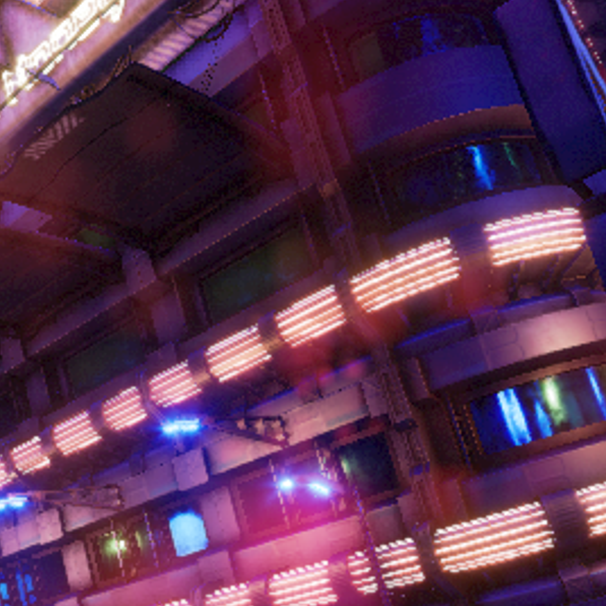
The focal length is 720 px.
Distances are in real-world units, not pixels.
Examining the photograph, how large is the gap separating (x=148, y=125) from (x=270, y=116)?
12.4ft

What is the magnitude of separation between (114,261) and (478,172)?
8.32 metres

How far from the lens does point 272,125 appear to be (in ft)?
52.7

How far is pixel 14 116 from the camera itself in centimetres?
1841

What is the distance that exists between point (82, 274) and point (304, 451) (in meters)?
6.94

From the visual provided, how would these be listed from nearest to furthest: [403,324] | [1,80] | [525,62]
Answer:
[525,62] < [403,324] < [1,80]

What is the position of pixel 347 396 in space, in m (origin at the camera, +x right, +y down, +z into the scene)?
(0.84, 1.85, 13.62)

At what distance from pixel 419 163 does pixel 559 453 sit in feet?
20.1

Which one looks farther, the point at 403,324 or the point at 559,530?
the point at 403,324

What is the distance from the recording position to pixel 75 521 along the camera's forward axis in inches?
682

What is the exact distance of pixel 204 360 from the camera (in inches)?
569

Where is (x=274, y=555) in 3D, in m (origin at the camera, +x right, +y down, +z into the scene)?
(-0.57, 5.15, 14.05)

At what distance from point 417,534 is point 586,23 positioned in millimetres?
13547

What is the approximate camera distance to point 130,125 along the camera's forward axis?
12857mm

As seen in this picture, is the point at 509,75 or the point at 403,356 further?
the point at 509,75

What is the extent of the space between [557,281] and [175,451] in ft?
27.9

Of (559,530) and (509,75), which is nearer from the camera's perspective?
(559,530)

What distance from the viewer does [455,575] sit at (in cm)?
1165

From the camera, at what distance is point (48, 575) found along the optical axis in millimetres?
18725

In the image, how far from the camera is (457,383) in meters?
12.6

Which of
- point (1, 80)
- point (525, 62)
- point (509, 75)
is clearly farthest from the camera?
point (1, 80)

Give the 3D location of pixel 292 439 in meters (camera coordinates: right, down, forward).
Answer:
(-0.20, 2.79, 14.16)

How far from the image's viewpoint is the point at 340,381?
1372 centimetres
